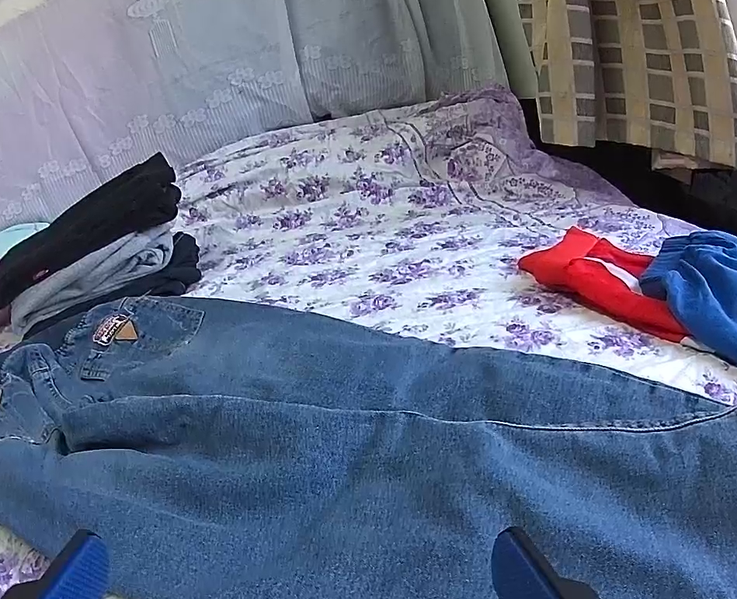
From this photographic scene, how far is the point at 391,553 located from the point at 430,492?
36 mm

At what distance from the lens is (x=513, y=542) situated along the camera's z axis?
9.6cm

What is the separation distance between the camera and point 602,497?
7.17 inches

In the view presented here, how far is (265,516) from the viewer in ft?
0.71

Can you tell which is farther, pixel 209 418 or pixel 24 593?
pixel 209 418

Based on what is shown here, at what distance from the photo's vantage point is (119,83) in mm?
829

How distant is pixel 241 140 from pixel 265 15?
27.5cm

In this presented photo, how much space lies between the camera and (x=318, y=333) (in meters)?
0.36

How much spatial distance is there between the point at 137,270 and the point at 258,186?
339mm

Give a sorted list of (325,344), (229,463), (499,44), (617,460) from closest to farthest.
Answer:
(617,460), (229,463), (325,344), (499,44)

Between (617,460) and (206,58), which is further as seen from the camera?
(206,58)

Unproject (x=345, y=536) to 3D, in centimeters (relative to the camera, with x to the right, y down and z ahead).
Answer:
(-0.8, 10.3, 19.2)

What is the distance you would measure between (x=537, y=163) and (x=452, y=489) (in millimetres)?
722

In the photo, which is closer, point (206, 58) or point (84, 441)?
point (84, 441)

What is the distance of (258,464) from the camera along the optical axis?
0.763 ft

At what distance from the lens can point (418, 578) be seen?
0.540 ft

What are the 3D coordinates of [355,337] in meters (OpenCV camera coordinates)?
(-0.010, 0.028, 0.351)

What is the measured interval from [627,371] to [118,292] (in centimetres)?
56.7

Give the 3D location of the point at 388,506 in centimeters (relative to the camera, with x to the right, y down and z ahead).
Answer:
(1.1, 9.4, 20.5)

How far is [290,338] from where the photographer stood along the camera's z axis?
1.168 ft

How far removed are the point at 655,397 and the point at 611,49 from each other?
2.200 ft

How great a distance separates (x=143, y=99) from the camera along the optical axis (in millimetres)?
849

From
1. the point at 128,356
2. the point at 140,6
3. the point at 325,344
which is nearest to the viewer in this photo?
the point at 325,344
